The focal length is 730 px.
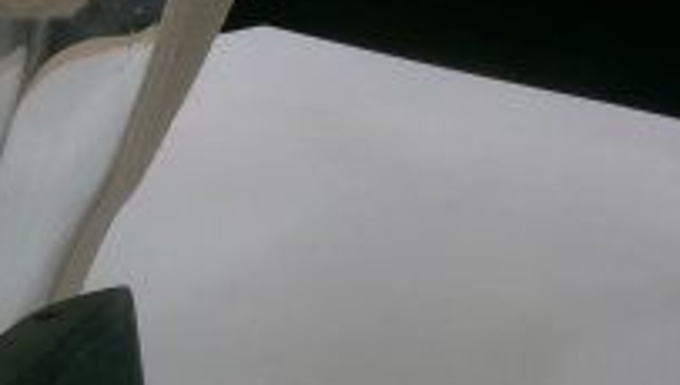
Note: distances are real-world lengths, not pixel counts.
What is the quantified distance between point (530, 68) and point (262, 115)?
0.28 meters

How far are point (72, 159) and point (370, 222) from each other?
0.21 m

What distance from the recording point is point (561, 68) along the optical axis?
2.036ft

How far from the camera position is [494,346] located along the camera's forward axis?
260 millimetres

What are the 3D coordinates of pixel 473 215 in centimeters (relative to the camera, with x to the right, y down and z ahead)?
(6.8, 1.2, 36.5)

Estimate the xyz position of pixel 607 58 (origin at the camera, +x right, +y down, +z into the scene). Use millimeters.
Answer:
(222, -110, 597)

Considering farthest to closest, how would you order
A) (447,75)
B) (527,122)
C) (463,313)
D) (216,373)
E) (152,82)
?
1. (447,75)
2. (527,122)
3. (463,313)
4. (216,373)
5. (152,82)

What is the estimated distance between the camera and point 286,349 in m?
0.25

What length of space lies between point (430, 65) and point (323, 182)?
29.5 centimetres

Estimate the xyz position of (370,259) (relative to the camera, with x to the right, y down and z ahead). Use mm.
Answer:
(13, 29, 312)

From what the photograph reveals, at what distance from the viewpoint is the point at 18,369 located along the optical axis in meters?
0.07

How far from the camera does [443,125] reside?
0.50m

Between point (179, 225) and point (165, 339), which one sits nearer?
point (165, 339)

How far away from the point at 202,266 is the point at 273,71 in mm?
296

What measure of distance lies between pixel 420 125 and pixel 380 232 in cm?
16.9

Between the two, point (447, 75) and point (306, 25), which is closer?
point (447, 75)

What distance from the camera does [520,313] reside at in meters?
0.28

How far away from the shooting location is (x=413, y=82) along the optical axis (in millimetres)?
588

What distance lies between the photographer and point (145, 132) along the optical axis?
137 mm

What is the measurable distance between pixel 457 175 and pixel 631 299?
0.14 m

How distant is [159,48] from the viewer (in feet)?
0.42

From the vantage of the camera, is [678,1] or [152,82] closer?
[152,82]

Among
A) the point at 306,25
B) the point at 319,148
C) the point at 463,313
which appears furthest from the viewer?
the point at 306,25
